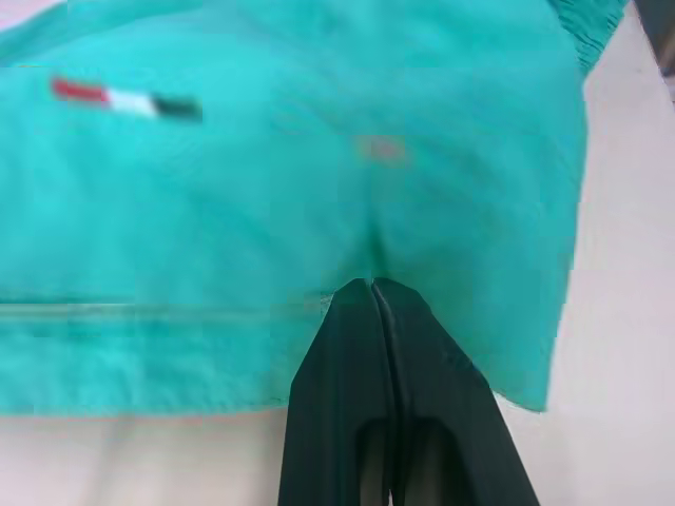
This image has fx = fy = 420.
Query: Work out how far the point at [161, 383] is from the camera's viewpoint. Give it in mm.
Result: Close to 104 mm.
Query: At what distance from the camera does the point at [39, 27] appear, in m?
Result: I'd estimate 0.179 m.
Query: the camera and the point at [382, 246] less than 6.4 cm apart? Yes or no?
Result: no
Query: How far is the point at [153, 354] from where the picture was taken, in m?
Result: It's about 0.107 m away.
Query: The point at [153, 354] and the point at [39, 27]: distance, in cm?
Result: 16.7 cm or so.
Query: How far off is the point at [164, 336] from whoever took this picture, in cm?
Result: Somewhere near 10.8 cm.
